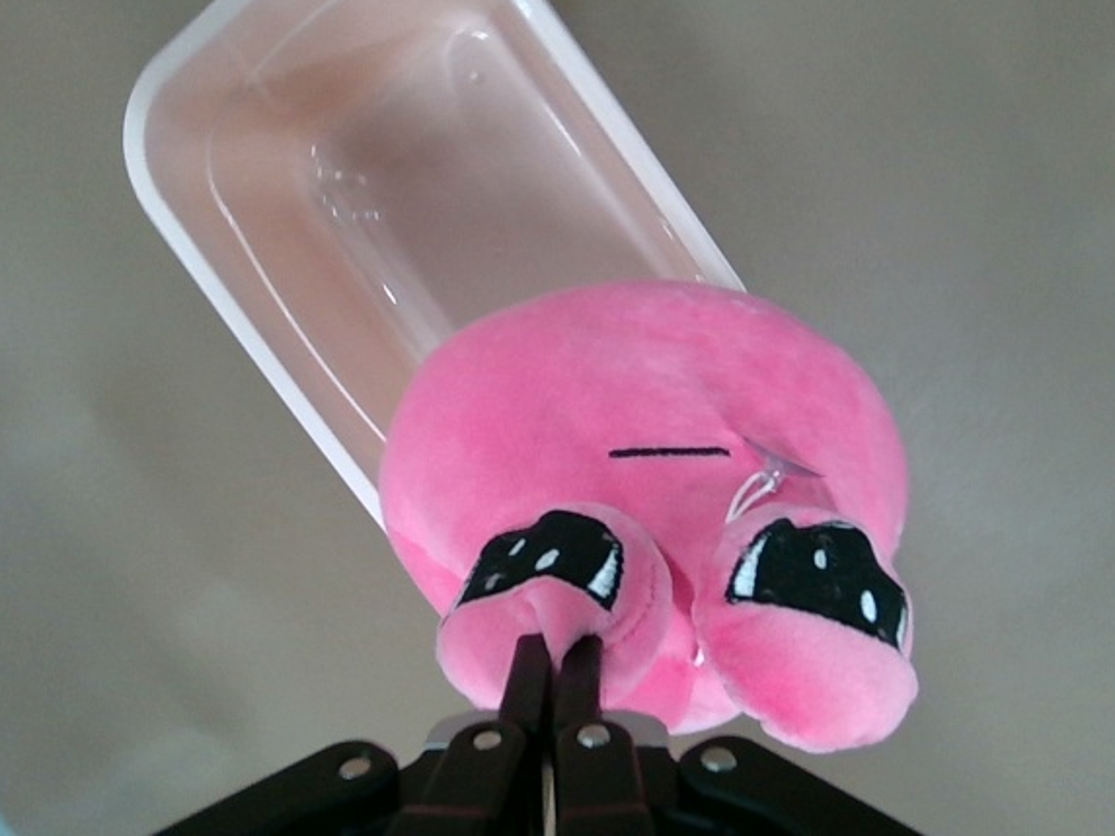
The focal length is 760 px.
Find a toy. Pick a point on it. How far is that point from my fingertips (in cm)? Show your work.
Where the fingertips would meet: at (559, 677), depth: about 16.4 cm
Toy: at (653, 468), depth: about 20.2 cm
Forward = object depth - fingertip depth = 20.2 - 16.4 = 3.8 cm
Right of the fingertips: about 2.3 cm
Down from the fingertips: about -4.2 cm
Distance = sqrt(forward^2 + right^2 + down^2) = sqrt(3.8^2 + 2.3^2 + (-4.2)^2) = 6.1 cm
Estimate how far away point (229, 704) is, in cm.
62.2
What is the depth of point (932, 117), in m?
0.485
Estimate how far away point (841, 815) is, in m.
0.096
